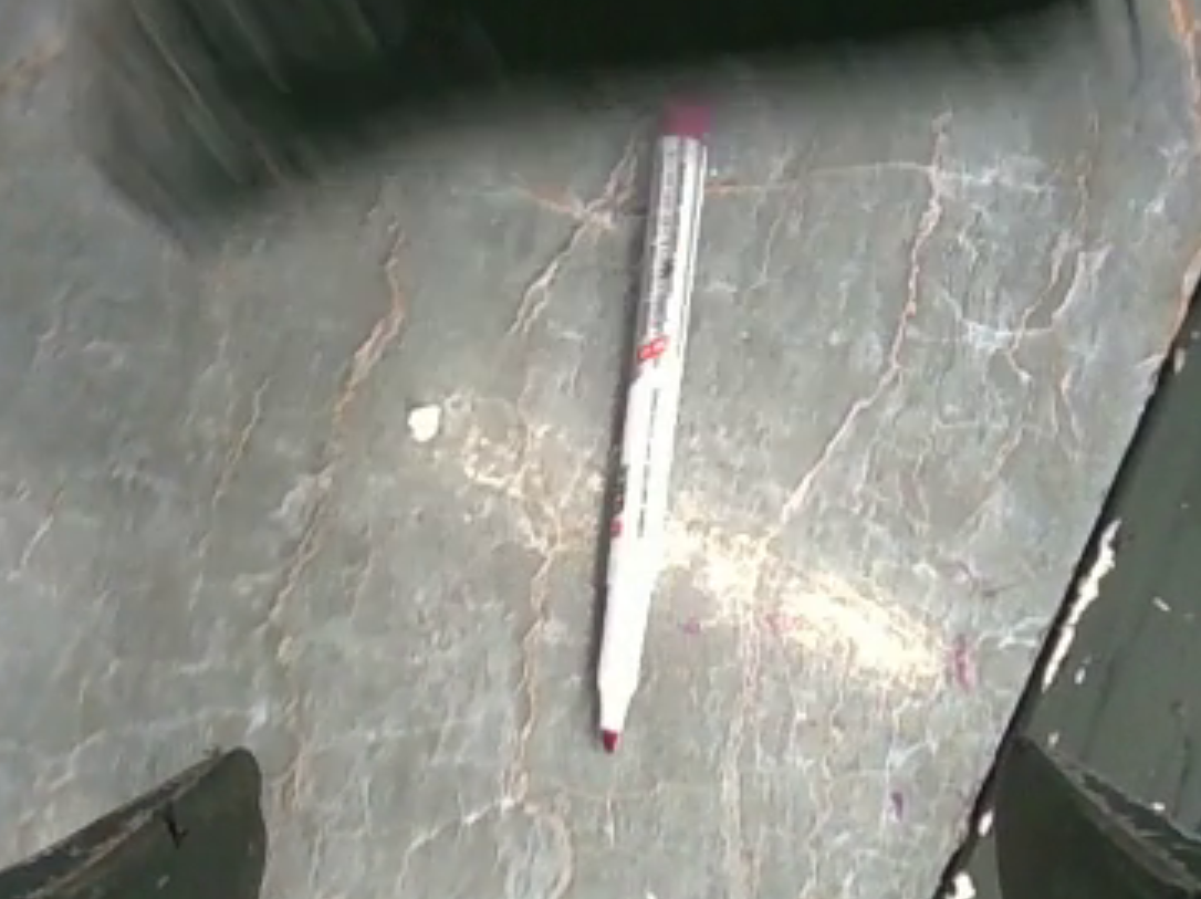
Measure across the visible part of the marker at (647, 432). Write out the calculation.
True size: about 13.2 cm
Edge pixels: (612, 751), (681, 124)
Size in pixels = sqrt((681 - 612)^2 + (751 - 124)^2) = 631 px
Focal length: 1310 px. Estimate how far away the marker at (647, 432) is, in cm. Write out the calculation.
Depth = focal length * true size / size in pixels = 1310 * 13.2 / 631 = 27.4 cm
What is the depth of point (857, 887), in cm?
29.3
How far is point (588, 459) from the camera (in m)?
0.27
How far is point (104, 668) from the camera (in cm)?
24.4
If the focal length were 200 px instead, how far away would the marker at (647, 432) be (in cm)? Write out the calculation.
Depth = focal length * true size / size in pixels = 200 * 13.2 / 631 = 4.2 cm
